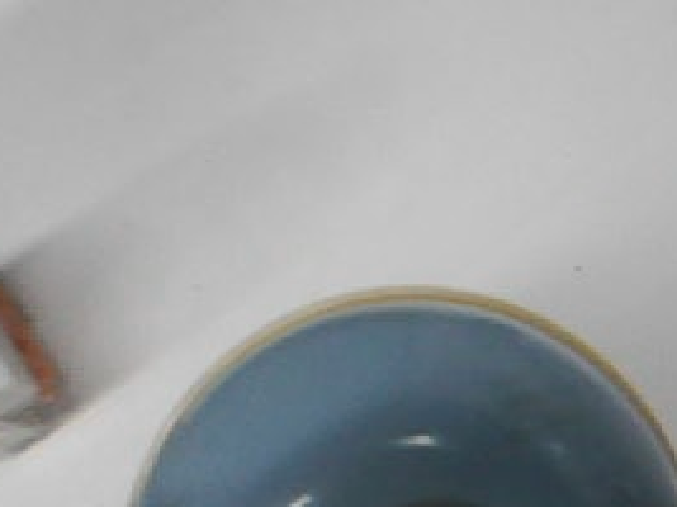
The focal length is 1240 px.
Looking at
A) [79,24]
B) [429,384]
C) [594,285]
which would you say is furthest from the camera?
[79,24]

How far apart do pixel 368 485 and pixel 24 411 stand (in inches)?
5.85

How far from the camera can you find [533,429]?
108 mm

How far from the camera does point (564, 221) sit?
0.271 m

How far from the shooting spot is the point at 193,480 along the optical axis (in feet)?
0.372

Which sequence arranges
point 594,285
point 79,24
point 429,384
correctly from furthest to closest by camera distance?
point 79,24
point 594,285
point 429,384

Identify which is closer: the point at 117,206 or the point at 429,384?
the point at 429,384

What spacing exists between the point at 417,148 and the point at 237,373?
16.6cm

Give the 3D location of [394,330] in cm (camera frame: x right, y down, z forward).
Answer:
(0.5, 0.7, 11.5)

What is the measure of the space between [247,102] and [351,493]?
187 mm

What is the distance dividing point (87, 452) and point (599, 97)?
0.136 meters

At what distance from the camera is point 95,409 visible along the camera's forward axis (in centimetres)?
26.6

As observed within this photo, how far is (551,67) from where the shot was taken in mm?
281

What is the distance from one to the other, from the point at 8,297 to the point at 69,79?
5.8 centimetres

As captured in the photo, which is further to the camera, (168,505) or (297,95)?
(297,95)

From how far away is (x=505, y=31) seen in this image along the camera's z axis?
284 millimetres

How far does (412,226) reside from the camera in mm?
273

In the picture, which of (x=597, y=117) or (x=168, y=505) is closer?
(x=168, y=505)

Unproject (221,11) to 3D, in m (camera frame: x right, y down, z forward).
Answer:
(-0.026, -0.055, 0.290)

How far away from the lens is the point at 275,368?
11.5 centimetres

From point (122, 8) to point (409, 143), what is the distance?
73 mm

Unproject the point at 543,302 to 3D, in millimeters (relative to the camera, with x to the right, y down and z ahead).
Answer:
(44, 11, 266)

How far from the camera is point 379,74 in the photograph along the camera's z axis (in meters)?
0.283
